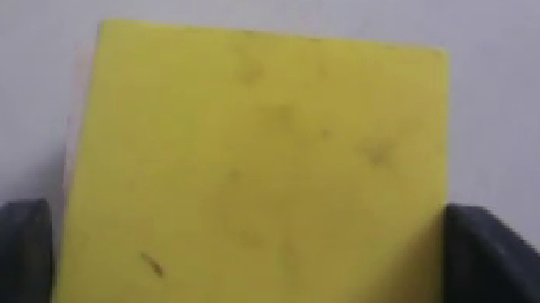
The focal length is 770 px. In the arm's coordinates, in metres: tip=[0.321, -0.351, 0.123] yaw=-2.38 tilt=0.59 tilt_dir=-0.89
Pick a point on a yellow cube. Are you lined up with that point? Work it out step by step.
Yellow cube: pixel (250, 277)
Spot straight below the gripper: (256, 260)
Offset right in the image ≈ -0.002 m
Offset up in the image ≈ -0.002 m
Image right, in the arm's axes = (cos(yaw), sin(yaw)) = (cos(-2.38), sin(-2.38)) = (-0.724, -0.690)
Image up, in the arm's axes = (-sin(yaw), cos(yaw)) = (0.690, -0.724)
Move = offset right × image right + offset up × image up = -0.002 × (-0.724, -0.690) + (-0.002) × (0.690, -0.724) = (0.000, 0.003) m
New position = tip + move = (0.321, -0.351) + (0.000, 0.003) = (0.321, -0.348) m
Length of the move = √(0.000² + 0.003²) = 0.003 m
Lined up (within 0.02 m)? 0.003 < 0.02, so yes
